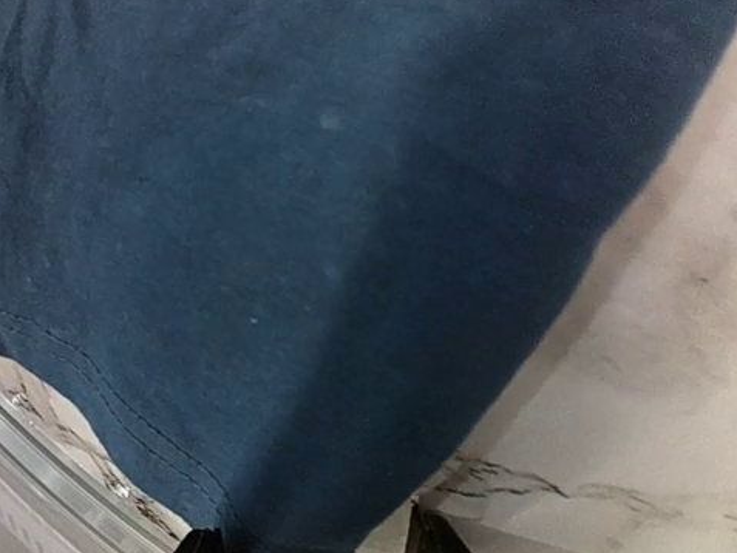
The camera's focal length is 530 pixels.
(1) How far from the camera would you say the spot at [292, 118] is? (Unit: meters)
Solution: 0.069m
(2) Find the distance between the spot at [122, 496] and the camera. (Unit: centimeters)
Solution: 13.6cm
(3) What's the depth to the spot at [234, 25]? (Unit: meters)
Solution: 0.067m
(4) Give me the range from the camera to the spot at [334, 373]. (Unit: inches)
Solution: 3.2in
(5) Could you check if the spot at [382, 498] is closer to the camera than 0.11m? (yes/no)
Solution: yes
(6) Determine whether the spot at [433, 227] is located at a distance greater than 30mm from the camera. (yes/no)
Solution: yes
